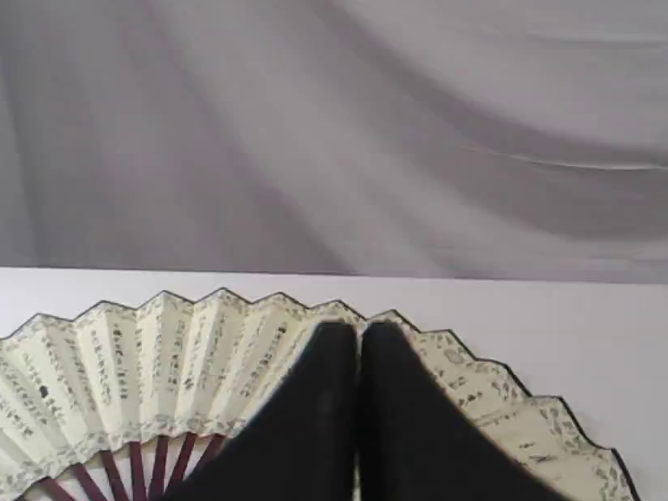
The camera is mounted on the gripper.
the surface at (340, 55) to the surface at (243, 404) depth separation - 751mm.
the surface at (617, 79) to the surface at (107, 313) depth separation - 603mm.
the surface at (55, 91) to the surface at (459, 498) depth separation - 1334mm.
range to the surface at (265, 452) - 77mm.
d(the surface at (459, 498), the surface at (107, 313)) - 648mm.
